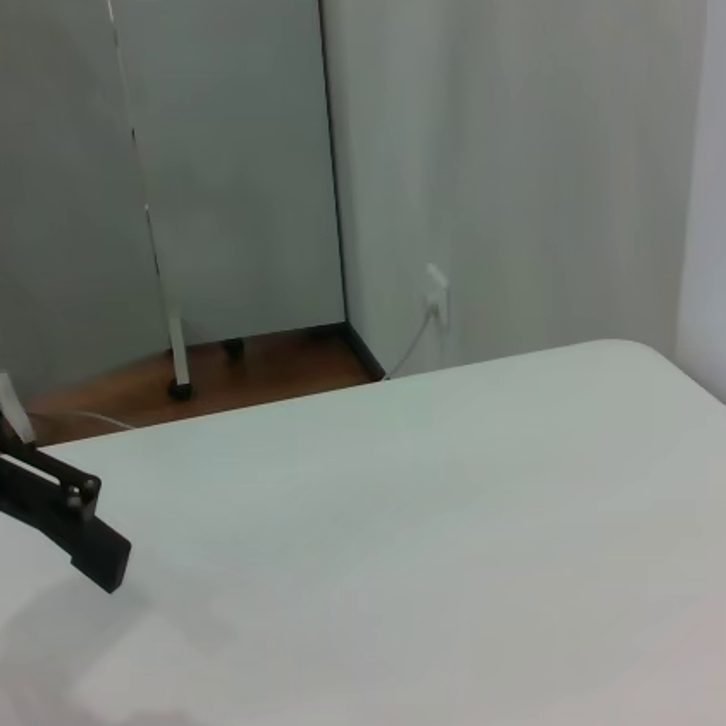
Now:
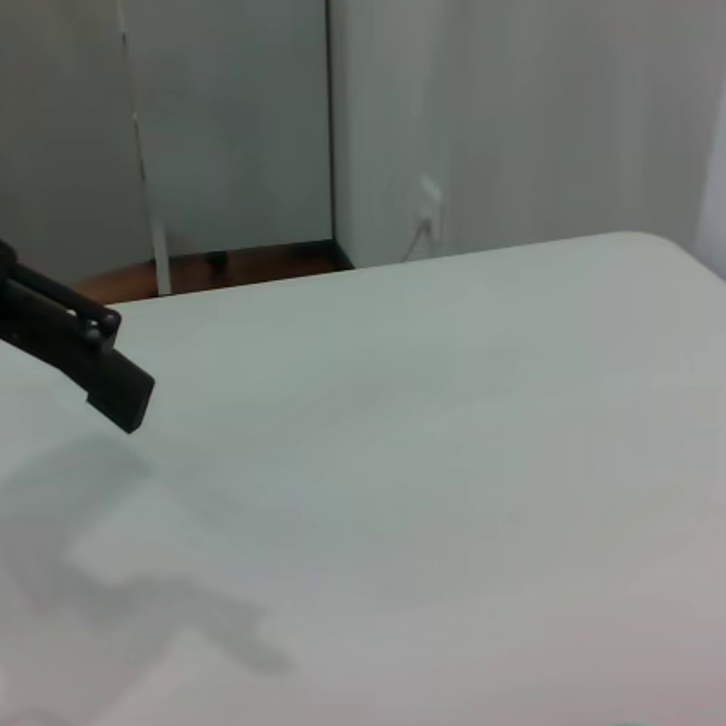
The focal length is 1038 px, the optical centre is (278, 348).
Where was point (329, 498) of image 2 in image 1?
[321, 625]
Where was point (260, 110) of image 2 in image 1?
[269, 202]
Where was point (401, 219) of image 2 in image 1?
[409, 305]
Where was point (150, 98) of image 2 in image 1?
[162, 196]
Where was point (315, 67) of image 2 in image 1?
[321, 159]
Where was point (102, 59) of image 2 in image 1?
[115, 161]
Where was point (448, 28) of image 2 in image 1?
[442, 126]
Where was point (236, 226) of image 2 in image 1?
[250, 313]
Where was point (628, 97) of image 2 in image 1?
[612, 197]
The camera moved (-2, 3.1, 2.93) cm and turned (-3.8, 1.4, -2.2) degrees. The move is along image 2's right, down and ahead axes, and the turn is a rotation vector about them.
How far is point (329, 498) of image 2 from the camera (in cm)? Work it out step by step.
In image 1: (321, 625)
Lens distortion: small
Without the rotation = (321, 625) rotated by (3.8, -1.4, 2.2) degrees = (286, 553)
Shift in y = 553 - 498 = 55 px
Pixels from centre = 553 - 348 = 205 px
Depth = (focal length * move down - pixels from centre * move ahead) / shift = (1038 * 3.1 - 205 * 2.93) / 55 = (3217.8 - 600.65) / 55 = 2617.15 / 55 = 47.6 cm
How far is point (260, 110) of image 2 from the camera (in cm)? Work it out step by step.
In image 1: (269, 202)
Lens distortion: small
Without the rotation = (269, 202) rotated by (3.8, -1.4, 2.2) degrees = (250, 130)
Shift in y = 130 - 110 = 20 px
Pixels from centre = 130 - 348 = -218 px
Depth = (focal length * move down - pixels from centre * move ahead) / shift = (1038 * 3.1 - (-218) * 2.93) / 20 = (3217.8 - (-638.74)) / 20 = 3856.54 / 20 = 192.8 cm
